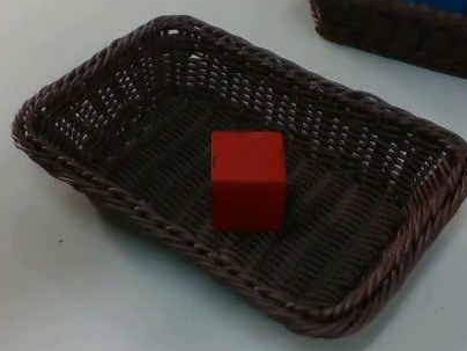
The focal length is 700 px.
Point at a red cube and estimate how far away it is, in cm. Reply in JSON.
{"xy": [247, 166], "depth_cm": 46.8}
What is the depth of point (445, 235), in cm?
50.9
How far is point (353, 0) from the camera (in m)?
0.603
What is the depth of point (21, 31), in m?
0.685
